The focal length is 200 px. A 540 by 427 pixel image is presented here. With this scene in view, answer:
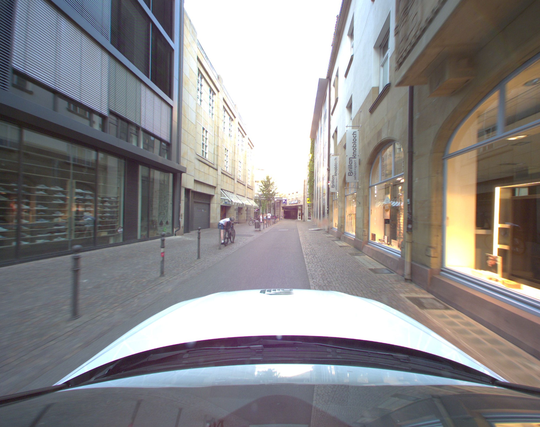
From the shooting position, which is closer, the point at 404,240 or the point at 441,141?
the point at 441,141

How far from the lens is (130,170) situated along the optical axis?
357 inches

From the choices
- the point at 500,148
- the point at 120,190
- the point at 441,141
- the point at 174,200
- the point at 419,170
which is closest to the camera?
the point at 441,141

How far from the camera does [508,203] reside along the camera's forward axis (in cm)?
340

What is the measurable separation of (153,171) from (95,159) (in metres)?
3.20

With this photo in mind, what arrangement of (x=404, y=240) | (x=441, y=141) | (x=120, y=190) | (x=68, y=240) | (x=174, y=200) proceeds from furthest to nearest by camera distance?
(x=174, y=200) → (x=120, y=190) → (x=68, y=240) → (x=404, y=240) → (x=441, y=141)

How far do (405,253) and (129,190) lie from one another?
34.7 feet

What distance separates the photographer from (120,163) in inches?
349

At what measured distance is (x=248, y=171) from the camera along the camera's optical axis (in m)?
31.9

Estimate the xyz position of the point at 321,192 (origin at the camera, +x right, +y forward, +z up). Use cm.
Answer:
(472, 1978, 196)

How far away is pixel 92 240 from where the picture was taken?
28.9ft

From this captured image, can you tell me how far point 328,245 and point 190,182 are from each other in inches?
406

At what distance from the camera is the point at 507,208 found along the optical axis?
3.44m

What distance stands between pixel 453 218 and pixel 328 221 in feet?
40.3

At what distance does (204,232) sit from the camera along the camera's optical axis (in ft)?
50.0

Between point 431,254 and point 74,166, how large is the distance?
22631mm

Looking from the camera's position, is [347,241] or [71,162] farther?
[71,162]

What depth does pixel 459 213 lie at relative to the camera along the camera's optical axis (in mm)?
3901

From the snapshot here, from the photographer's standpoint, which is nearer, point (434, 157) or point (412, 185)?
point (434, 157)

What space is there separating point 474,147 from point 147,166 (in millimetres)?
12479

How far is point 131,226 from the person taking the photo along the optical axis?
918cm

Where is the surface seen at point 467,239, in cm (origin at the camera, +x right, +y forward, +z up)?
(371, 388, -52)

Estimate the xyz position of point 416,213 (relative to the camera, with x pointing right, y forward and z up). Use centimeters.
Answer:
(304, 430, -3)
